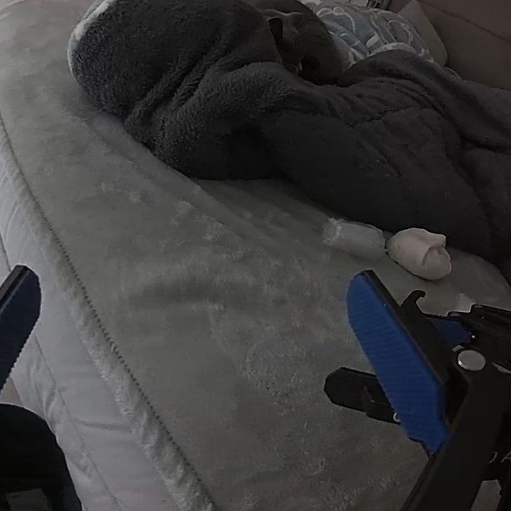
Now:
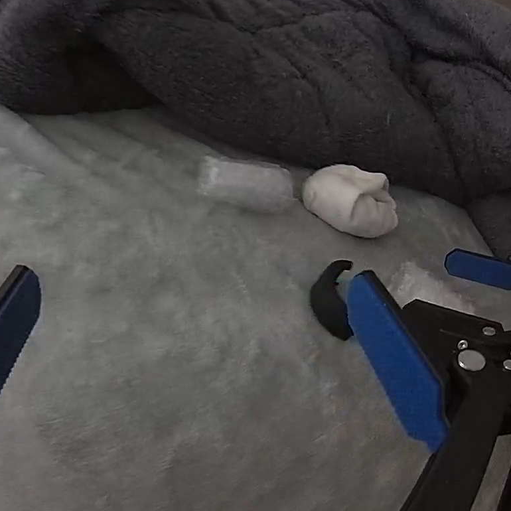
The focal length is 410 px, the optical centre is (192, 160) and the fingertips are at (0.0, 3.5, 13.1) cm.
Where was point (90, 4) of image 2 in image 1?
[261, 103]
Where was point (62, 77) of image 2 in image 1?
[224, 152]
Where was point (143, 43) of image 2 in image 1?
[291, 134]
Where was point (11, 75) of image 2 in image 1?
[191, 147]
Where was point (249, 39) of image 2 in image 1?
[353, 132]
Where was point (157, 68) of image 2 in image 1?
[297, 152]
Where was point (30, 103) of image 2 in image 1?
[198, 169]
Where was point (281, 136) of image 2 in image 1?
[374, 205]
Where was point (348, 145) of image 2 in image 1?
[418, 213]
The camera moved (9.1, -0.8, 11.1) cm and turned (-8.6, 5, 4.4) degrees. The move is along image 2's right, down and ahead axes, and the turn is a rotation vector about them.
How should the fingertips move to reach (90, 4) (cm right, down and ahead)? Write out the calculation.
Match in image 1: (261, 103)
Lens distortion: too large to triangulate
Depth by eye ≈ 24.8 cm
Right of the camera ≈ -6.6 cm
Down from the camera ≈ -10.2 cm
From the fingertips = (right, down, depth) − fingertips = (-6.6, -10.2, 24.8) − (0.0, 3.5, 13.1) = (-6.6, -13.7, 11.7) cm
Between the fingers? no
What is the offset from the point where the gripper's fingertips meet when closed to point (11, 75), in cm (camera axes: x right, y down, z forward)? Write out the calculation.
Match in image 1: (191, 147)
Lens distortion: too large to triangulate
Depth by eye ≈ 26.3 cm
Right of the camera ≈ -12.6 cm
Down from the camera ≈ -5.9 cm
From the fingertips = (right, down, depth) − fingertips = (-12.6, -5.9, 26.3) − (0.0, 3.5, 13.1) = (-12.6, -9.4, 13.2) cm
Between the fingers? no
